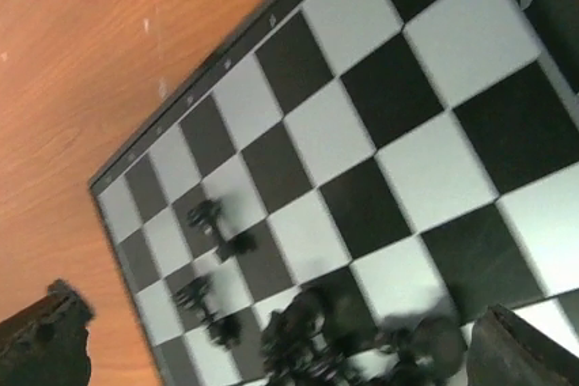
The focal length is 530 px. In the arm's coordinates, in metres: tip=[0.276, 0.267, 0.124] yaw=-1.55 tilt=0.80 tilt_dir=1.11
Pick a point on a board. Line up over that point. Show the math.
Board: at (422, 131)
Spot straight below the gripper: (493, 211)
Error right in the image ≈ -0.025 m
Error up in the image ≈ 0.023 m
Image right, in the arm's axes = (cos(yaw), sin(yaw)) = (cos(-1.55), sin(-1.55)) = (0.021, -1.000)
Image up, in the arm's axes = (-sin(yaw), cos(yaw)) = (1.000, 0.021)
Move = error right * image right + error up * image up = -0.025 * (0.021, -1.000) + 0.023 * (1.000, 0.021) = (0.022, 0.025) m
New position = tip + move = (0.276, 0.267) + (0.022, 0.025) = (0.298, 0.292) m
Length of the move = sqrt(0.022^2 + 0.025^2) = 0.033 m
Lined up before the move (within 0.02 m)? 0.033 >= 0.02, so no
